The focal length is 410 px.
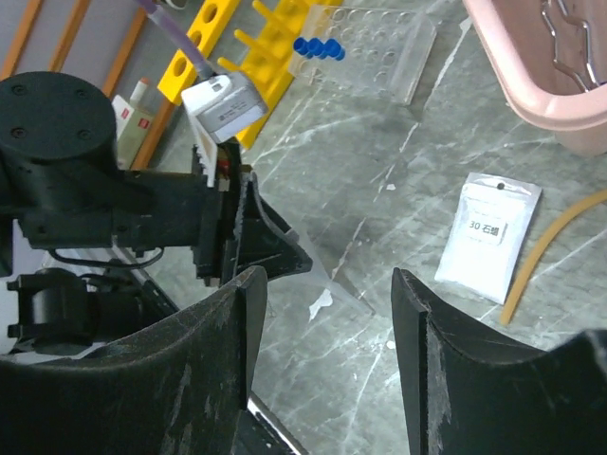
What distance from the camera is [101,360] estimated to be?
6.8 centimetres

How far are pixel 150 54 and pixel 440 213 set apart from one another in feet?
1.726

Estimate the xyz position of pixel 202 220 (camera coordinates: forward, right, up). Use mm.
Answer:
(298, -70, 5)

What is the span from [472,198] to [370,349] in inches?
6.27

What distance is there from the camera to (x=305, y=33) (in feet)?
1.398

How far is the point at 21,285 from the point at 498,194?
18.29 inches

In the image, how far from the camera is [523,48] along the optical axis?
192mm

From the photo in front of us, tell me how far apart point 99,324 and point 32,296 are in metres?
0.078

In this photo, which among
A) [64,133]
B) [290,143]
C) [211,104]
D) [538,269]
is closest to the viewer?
[64,133]

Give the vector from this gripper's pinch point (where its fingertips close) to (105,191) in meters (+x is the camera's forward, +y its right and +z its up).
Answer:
(0.103, -0.124, 0.039)

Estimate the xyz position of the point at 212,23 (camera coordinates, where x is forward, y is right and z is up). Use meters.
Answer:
(0.428, -0.091, 0.208)

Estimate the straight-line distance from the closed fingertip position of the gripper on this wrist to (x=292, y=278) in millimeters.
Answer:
283

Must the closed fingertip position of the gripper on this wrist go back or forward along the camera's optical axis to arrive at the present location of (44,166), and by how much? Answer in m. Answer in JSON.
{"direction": "forward", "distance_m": 0.069}

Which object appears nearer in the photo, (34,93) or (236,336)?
(236,336)

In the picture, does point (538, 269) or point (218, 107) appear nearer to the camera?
point (218, 107)

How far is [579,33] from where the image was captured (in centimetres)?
29.2

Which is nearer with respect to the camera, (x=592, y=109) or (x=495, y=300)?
(x=592, y=109)

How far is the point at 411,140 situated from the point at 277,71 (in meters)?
0.190

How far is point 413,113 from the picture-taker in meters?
0.375

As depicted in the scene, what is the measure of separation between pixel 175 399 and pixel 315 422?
0.353 meters

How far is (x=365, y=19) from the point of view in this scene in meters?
0.422

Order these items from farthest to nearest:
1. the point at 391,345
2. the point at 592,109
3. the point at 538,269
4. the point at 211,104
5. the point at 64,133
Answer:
the point at 391,345
the point at 538,269
the point at 211,104
the point at 64,133
the point at 592,109

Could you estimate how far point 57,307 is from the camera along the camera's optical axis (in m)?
0.452

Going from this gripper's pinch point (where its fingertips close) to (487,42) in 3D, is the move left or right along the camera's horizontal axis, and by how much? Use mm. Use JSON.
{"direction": "right", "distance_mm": 82}

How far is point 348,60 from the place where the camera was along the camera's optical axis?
0.420 meters

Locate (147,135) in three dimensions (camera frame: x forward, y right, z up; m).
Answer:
(0.590, -0.213, 0.128)

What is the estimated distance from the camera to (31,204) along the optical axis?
251 millimetres
